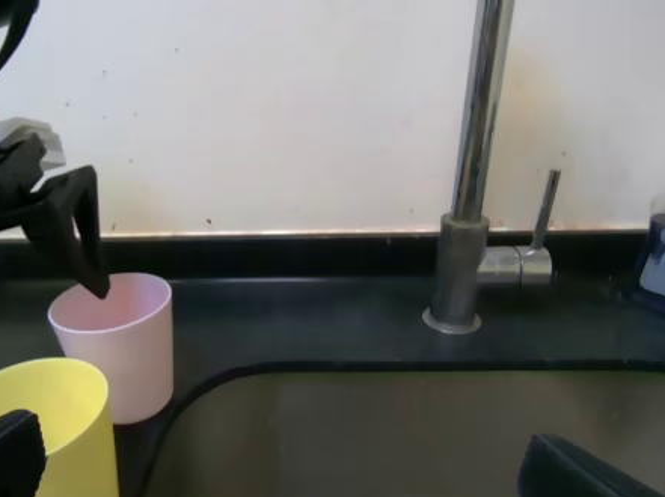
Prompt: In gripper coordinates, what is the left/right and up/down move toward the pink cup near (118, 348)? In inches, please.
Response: 4.0 inches to the left; 4.1 inches down.

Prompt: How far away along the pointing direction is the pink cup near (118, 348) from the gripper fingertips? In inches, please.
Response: Approximately 6.7 inches.

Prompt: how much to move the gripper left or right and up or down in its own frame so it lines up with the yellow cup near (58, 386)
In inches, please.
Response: 4.9 inches to the left; 4.0 inches down.

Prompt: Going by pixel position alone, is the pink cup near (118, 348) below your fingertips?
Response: No.

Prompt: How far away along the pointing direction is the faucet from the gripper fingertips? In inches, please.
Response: Approximately 11.2 inches.

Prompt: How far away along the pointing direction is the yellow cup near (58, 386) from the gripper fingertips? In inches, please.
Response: Approximately 5.3 inches.

